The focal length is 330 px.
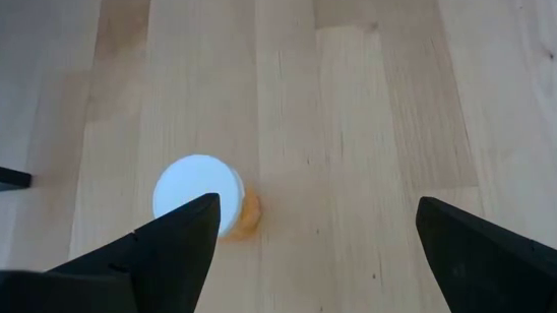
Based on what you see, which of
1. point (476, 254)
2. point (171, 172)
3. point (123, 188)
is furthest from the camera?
point (123, 188)

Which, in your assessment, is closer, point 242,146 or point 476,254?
point 476,254

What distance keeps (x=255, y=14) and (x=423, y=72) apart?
0.140m

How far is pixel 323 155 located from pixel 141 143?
5.47 inches

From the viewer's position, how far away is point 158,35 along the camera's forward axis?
28.1cm

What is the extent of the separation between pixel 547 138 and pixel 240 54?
222 millimetres

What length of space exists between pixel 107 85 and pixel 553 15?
344 millimetres

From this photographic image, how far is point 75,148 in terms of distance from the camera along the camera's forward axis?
0.865 feet

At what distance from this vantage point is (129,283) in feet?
0.202

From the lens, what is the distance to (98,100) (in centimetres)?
27.3

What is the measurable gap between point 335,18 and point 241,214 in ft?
0.565

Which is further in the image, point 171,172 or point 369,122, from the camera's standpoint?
point 369,122

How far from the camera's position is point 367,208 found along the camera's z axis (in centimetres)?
21.2

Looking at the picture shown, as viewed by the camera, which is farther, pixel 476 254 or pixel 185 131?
pixel 185 131

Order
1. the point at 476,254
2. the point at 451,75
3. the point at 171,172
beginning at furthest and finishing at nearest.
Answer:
the point at 451,75, the point at 171,172, the point at 476,254

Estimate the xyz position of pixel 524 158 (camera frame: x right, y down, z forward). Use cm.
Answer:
(15.8, 0.1, 20.3)

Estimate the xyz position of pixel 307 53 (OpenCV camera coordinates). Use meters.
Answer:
(0.022, -0.079, 0.251)

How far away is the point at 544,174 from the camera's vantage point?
199 millimetres

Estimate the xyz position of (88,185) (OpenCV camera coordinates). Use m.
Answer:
(-0.144, 0.022, 0.253)

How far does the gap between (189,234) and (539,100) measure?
24.1 centimetres

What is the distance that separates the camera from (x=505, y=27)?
229mm

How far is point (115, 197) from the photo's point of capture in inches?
9.69

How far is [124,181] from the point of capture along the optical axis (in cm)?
24.9
